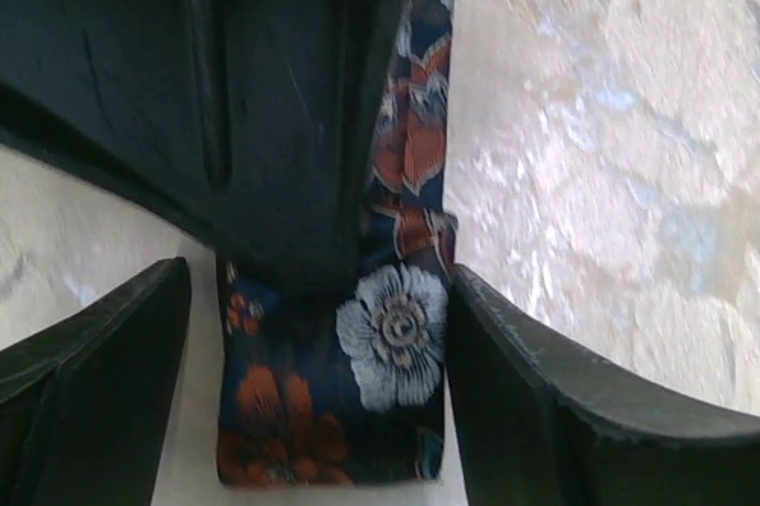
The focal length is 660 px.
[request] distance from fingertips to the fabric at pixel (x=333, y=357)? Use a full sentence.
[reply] Distance from the claw tips to the fabric at pixel (x=333, y=357) is estimated at 1.9 cm.
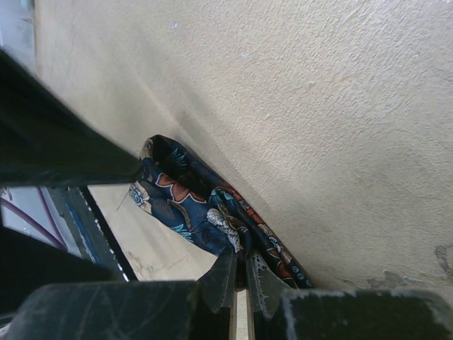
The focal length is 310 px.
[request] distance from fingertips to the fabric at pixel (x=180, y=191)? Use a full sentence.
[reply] Distance from the claw tips to the fabric at pixel (x=180, y=191) is estimated at 4.1 cm.
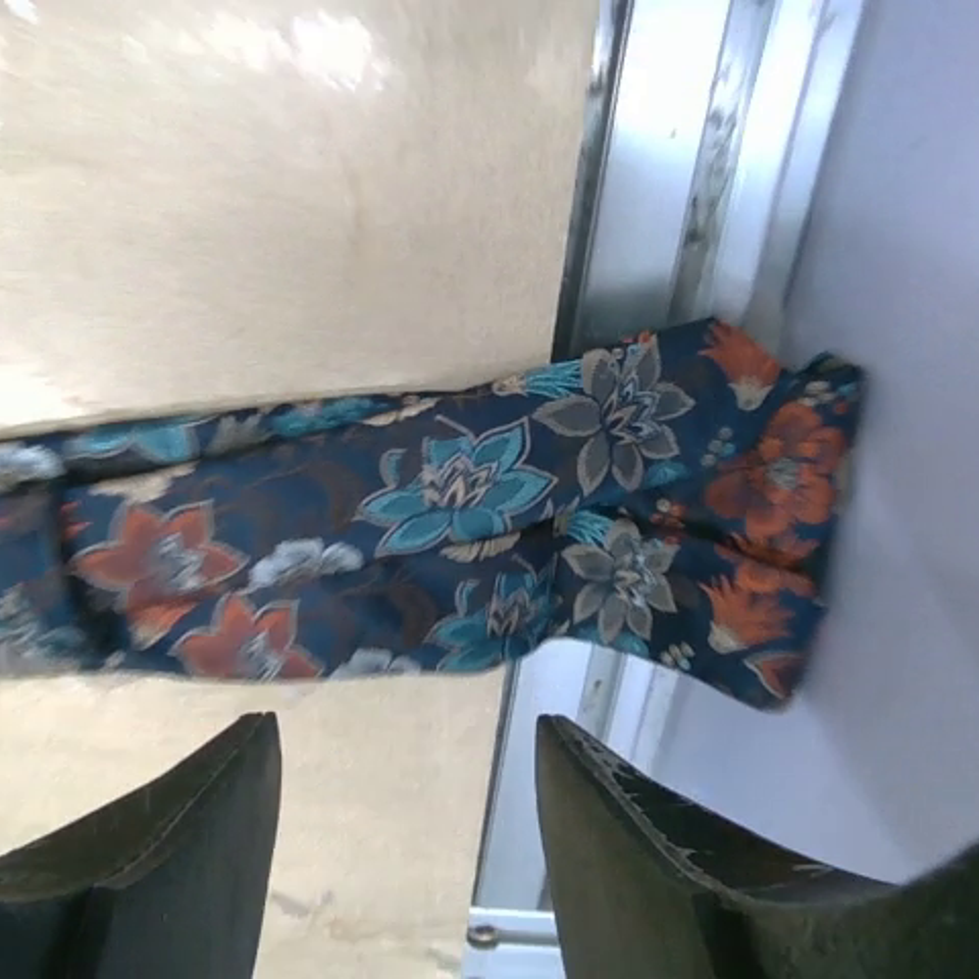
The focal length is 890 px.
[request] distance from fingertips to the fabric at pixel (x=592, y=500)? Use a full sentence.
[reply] Distance from the claw tips to the fabric at pixel (x=592, y=500) is estimated at 7.8 cm.
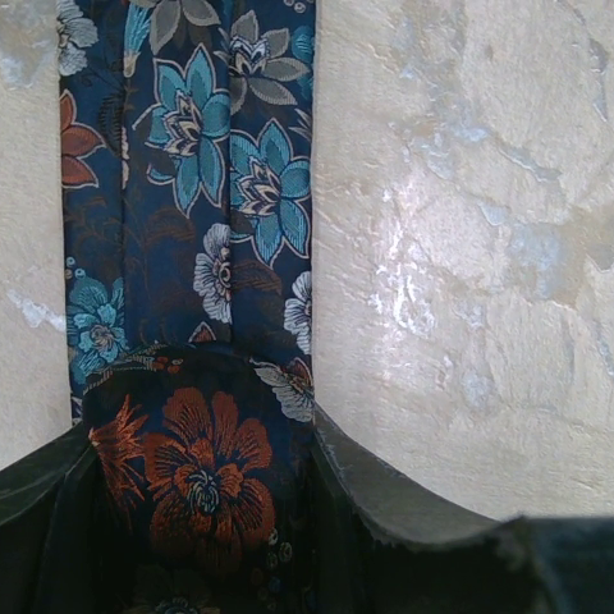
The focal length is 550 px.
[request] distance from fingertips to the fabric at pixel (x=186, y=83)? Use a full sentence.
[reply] Distance from the claw tips to the fabric at pixel (x=186, y=83) is estimated at 8.7 cm.
